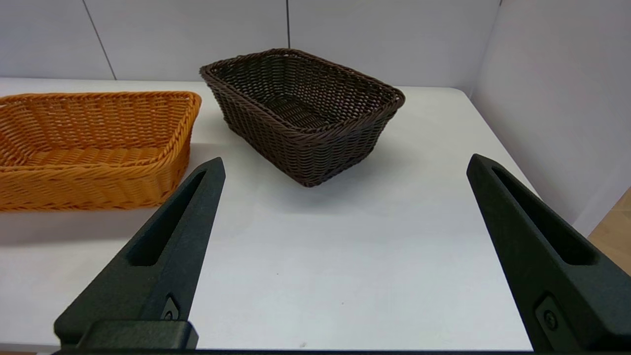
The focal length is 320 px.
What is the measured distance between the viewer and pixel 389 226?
0.370 meters

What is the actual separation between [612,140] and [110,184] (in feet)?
1.775

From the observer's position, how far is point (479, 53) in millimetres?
623

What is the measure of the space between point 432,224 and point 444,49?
1.355ft

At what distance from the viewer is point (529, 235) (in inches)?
3.40

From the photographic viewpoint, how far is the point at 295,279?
31.7cm

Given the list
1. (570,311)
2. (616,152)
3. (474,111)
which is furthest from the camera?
(474,111)

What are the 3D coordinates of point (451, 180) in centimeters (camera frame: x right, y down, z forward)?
(18.3, 0.4, 43.0)

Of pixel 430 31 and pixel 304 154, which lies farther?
pixel 430 31

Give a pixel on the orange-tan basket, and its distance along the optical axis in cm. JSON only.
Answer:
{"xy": [93, 147], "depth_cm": 49.3}

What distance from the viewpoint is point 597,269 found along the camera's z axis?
7.5cm

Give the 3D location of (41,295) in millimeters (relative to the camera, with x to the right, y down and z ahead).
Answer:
(-266, 113, 307)

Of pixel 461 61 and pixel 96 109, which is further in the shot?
pixel 461 61

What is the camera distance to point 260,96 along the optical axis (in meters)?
0.586

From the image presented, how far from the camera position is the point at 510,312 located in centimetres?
28.7

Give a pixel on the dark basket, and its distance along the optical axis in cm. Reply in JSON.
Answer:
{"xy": [305, 113], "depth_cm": 57.1}

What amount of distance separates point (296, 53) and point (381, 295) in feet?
1.409

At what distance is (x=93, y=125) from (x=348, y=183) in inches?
15.48

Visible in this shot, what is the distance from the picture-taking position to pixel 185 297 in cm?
8.6
